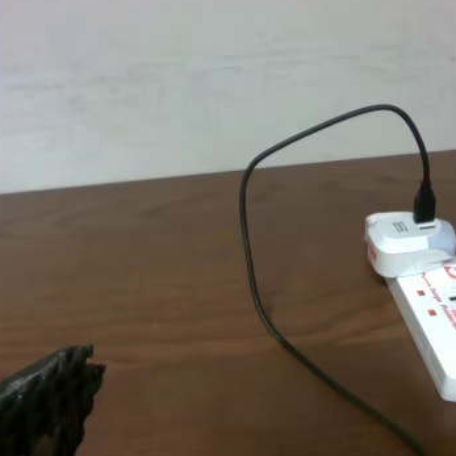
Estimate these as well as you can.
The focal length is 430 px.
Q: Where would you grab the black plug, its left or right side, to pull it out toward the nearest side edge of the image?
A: Right.
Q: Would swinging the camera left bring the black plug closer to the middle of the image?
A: No.
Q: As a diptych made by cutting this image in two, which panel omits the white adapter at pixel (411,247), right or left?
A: Left.
